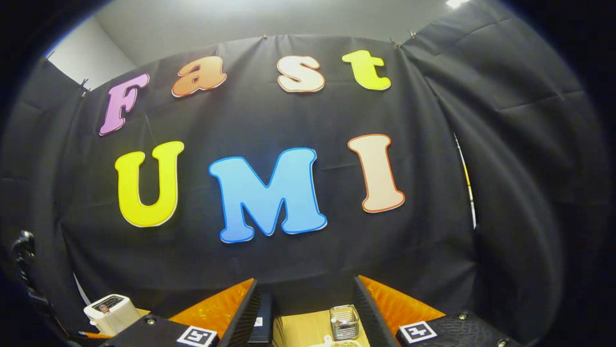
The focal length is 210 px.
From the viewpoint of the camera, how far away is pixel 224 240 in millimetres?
585

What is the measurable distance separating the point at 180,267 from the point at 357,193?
68.2 centimetres

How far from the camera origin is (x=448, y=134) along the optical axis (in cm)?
73.9

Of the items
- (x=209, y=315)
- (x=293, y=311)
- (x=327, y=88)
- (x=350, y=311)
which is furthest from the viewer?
(x=327, y=88)

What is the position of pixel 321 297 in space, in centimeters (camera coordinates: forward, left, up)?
(59.4, -5.1, -48.4)

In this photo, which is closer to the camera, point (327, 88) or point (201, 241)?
point (201, 241)

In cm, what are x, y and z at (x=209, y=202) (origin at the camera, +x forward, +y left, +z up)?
(60.0, 31.4, -10.1)

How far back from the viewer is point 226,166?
624 mm

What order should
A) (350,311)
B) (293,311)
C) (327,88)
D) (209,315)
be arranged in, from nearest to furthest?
1. (209,315)
2. (350,311)
3. (293,311)
4. (327,88)

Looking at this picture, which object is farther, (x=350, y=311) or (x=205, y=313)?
(x=350, y=311)

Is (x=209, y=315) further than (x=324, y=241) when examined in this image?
No

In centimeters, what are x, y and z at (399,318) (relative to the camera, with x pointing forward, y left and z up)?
(7.1, -4.8, -8.0)

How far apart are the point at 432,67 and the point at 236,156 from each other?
40.82 inches

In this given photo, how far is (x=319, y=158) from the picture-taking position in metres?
0.67

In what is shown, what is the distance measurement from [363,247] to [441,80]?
0.94 m

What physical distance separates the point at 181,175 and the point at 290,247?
455 millimetres

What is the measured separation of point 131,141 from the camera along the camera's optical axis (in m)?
0.57

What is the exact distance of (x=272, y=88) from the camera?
2.289 feet

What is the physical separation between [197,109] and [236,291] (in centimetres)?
72.5

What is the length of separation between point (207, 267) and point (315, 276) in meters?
0.37

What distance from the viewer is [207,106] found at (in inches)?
25.51

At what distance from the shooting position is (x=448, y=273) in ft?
2.04

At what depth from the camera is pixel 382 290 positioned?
109 millimetres
